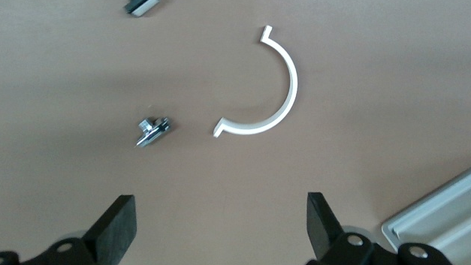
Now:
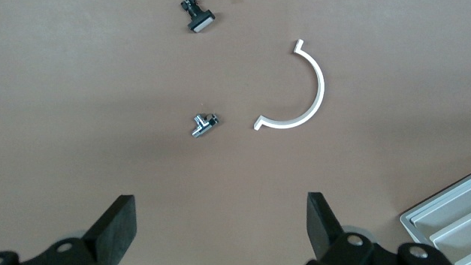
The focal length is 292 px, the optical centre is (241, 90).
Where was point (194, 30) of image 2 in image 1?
[133, 13]
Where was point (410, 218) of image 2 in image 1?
[393, 227]
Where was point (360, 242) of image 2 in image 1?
on the gripper
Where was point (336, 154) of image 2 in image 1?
[311, 160]
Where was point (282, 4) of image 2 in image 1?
out of view
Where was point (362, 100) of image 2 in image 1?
[341, 98]
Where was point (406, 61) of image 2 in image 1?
[392, 52]
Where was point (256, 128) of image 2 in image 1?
[216, 135]
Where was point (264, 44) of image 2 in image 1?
[224, 31]
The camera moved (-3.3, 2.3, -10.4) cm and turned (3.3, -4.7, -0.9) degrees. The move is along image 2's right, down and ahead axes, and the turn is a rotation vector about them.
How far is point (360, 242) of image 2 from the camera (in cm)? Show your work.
In image 1: it moves with the camera, so can't triangulate
Estimated depth ≈ 10.2 cm
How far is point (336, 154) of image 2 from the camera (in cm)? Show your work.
In image 1: (311, 160)
Lens distortion: small
With the camera's turn undone = (311, 160) rotated by (-3.3, 4.7, 0.9) degrees = (337, 181)
Parallax in y = 181 − 154 = 27 px
Pixels from centre = 181 − 90 = 91 px
Depth = (focal length × move down − pixels from centre × move ahead) / parallax = (292 × 2.3 − 91 × (-10.4)) / 27 = (671.6 − (-946.4)) / 27 = 1618 / 27 = 59.9 cm
